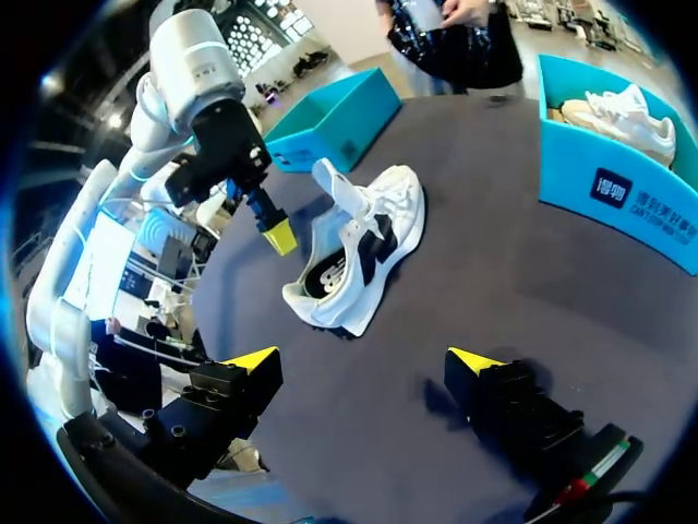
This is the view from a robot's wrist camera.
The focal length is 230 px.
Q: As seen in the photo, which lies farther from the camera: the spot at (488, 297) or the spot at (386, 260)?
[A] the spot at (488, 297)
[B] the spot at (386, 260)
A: [B] the spot at (386, 260)
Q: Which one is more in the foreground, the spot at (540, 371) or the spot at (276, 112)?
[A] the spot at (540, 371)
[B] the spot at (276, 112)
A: [A] the spot at (540, 371)
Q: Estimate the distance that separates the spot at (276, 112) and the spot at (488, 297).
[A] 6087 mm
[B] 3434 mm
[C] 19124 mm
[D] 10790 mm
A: [A] 6087 mm
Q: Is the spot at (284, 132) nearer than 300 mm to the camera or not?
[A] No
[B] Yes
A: [A] No
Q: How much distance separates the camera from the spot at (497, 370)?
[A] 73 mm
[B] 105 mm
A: [A] 73 mm
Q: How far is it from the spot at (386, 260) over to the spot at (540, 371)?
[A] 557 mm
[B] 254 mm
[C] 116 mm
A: [B] 254 mm
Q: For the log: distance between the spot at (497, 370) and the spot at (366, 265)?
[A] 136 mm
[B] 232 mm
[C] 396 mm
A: [B] 232 mm
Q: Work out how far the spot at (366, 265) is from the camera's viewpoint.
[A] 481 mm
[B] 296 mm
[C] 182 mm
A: [B] 296 mm
